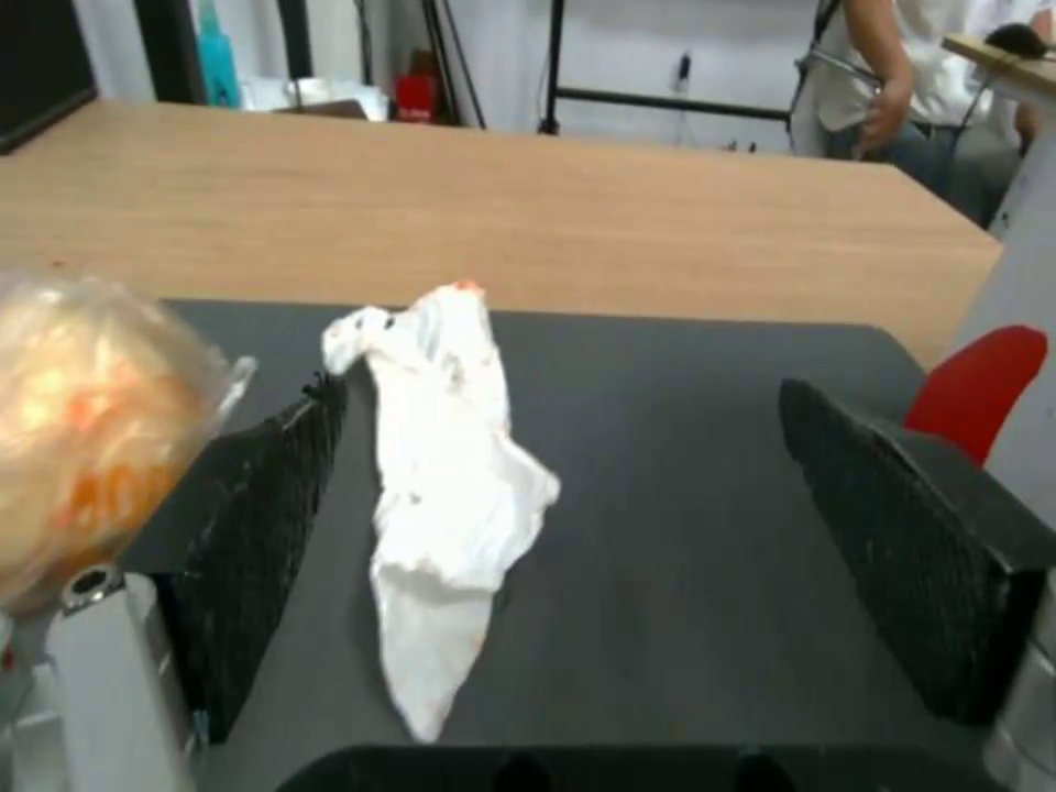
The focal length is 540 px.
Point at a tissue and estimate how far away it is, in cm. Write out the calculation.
Location: (446, 483)
Endpoints: (374, 525), (559, 490)
Apparent size = √((559 − 374)² + (525 − 490)²) = 188 px
Physical size ≈ 6.4 cm
Distance = focal length × physical size / apparent size = 540 × 6.4 / 188 = 18.4 cm
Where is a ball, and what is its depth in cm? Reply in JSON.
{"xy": [89, 429], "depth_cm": 16.2}
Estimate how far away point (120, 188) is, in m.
0.357
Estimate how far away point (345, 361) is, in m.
0.249
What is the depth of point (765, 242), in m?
0.416
